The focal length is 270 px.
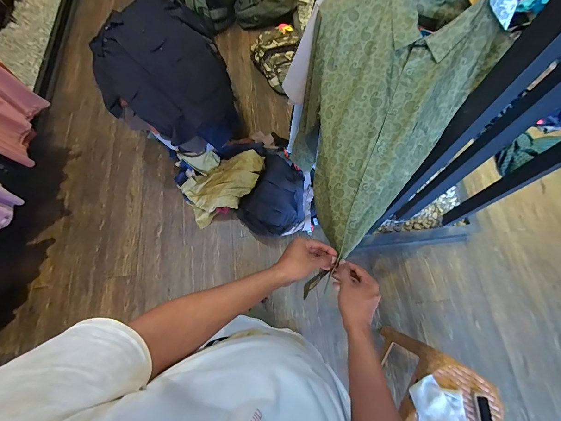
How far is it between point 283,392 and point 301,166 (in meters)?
0.907

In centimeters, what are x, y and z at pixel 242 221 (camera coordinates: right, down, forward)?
(-21.0, 6.1, 148.3)

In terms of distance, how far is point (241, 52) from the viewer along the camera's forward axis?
1931 millimetres

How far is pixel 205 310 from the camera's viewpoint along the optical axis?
41.9 centimetres

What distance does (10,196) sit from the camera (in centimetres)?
118.7

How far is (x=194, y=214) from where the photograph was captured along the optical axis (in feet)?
5.039

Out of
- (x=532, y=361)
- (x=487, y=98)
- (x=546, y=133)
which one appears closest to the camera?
(x=487, y=98)

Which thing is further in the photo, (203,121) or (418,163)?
(203,121)

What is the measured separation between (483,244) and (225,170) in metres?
1.448

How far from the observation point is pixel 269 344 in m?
0.409

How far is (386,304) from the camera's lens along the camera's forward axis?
1367 millimetres

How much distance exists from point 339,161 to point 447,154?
31.0 centimetres

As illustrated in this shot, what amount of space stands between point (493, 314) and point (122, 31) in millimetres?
2143

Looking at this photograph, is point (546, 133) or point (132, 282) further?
point (546, 133)

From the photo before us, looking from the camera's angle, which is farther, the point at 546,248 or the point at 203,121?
the point at 546,248

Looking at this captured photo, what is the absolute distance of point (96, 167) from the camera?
1.624m

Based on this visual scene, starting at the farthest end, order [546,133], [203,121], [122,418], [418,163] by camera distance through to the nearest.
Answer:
[546,133], [203,121], [418,163], [122,418]

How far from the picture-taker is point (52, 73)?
5.762ft

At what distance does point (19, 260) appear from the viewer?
1.456 metres

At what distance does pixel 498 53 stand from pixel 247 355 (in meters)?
0.723

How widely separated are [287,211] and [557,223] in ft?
5.070

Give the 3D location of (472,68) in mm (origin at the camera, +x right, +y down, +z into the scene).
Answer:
(399, -296, 558)

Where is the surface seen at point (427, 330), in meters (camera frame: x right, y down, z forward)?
(0.729, 0.598, 1.334)
